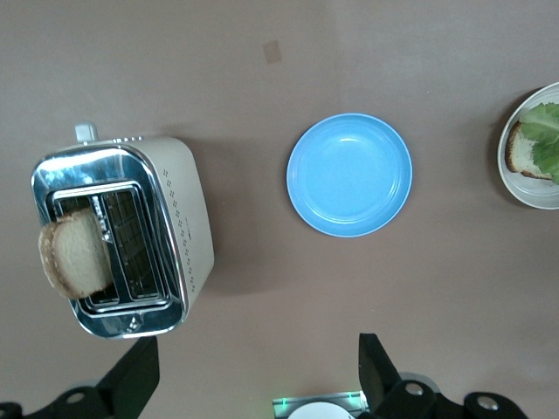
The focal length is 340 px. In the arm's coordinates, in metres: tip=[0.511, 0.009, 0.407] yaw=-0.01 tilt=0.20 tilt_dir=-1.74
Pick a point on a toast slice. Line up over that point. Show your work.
Toast slice: pixel (72, 248)
Going straight down, the gripper lands at: (283, 181)
Gap right in the picture ~ -0.236 m
Gap up in the picture ~ -0.035 m
Picture right, in the arm's axes = (cos(yaw), sin(yaw)) = (cos(-0.01), sin(-0.01)) = (1.000, -0.010)
Picture up, in the arm's axes = (-sin(yaw), cos(yaw)) = (0.010, 1.000)
Move = gap right * picture right + gap up * picture up = -0.236 * (1.000, -0.010) + (-0.035) * (0.010, 1.000) = (-0.236, -0.033) m
Target = tip + move = (0.511, 0.009) + (-0.236, -0.033) = (0.275, -0.024) m
Length of the move = sqrt((-0.236)**2 + (-0.033)**2) = 0.238 m
Already lined up (within 0.02 m)? 0.238 >= 0.02, so no
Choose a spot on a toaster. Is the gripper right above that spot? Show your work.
Toaster: pixel (138, 182)
Going straight down, the gripper lands at: (283, 181)
Gap right in the picture ~ -0.160 m
Gap up in the picture ~ 0.035 m
Picture right, in the arm's axes = (cos(yaw), sin(yaw)) = (cos(-0.01), sin(-0.01)) = (1.000, -0.010)
Picture up, in the arm's axes = (-sin(yaw), cos(yaw)) = (0.010, 1.000)
Move = gap right * picture right + gap up * picture up = -0.160 * (1.000, -0.010) + 0.035 * (0.010, 1.000) = (-0.160, 0.037) m
Target = tip + move = (0.511, 0.009) + (-0.160, 0.037) = (0.351, 0.046) m
Length of the move = sqrt((-0.160)**2 + 0.037**2) = 0.164 m
Lined up (within 0.02 m)? 0.164 >= 0.02, so no
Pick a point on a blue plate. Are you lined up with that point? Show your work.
Blue plate: pixel (350, 163)
Going straight down, the gripper lands at: (283, 181)
Gap right in the picture ~ 0.109 m
Gap up in the picture ~ 0.028 m
Picture right, in the arm's axes = (cos(yaw), sin(yaw)) = (cos(-0.01), sin(-0.01)) = (1.000, -0.010)
Picture up, in the arm's axes = (-sin(yaw), cos(yaw)) = (0.010, 1.000)
Move = gap right * picture right + gap up * picture up = 0.109 * (1.000, -0.010) + 0.028 * (0.010, 1.000) = (0.109, 0.027) m
Target = tip + move = (0.511, 0.009) + (0.109, 0.027) = (0.620, 0.036) m
Length of the move = sqrt(0.109**2 + 0.027**2) = 0.112 m
Lined up (within 0.02 m)? 0.112 >= 0.02, so no
